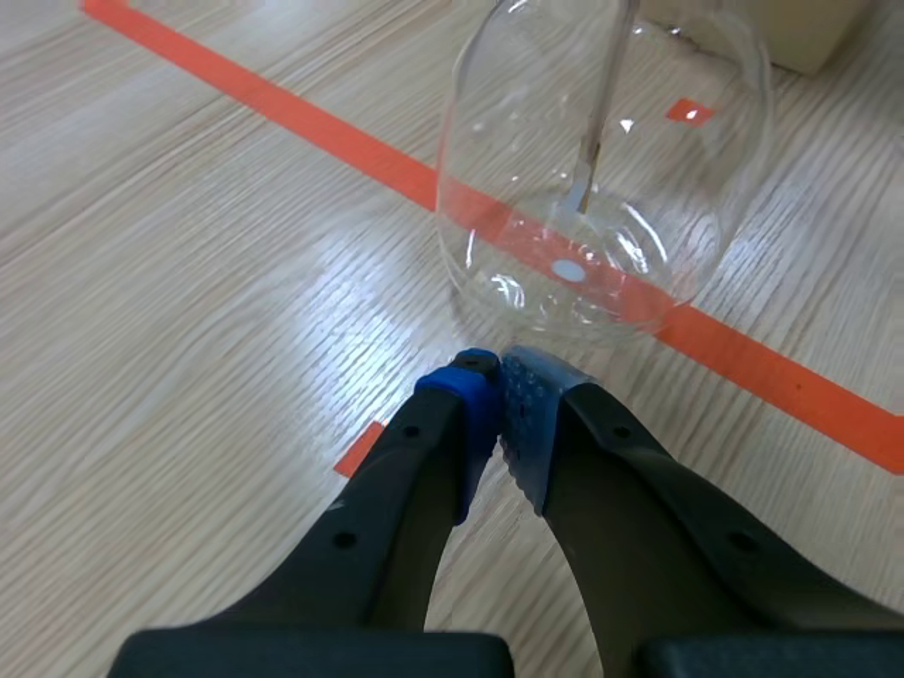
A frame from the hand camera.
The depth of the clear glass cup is 0.237 m.
